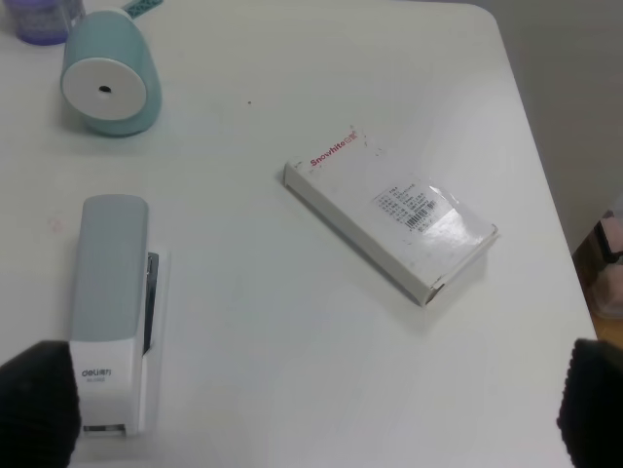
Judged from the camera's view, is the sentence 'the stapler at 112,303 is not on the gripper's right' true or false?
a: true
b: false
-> a
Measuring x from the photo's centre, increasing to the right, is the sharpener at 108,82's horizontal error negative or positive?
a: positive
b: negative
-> b
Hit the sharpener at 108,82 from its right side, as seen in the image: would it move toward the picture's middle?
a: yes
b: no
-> b
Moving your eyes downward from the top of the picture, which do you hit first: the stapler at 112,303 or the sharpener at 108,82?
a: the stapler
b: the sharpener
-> b
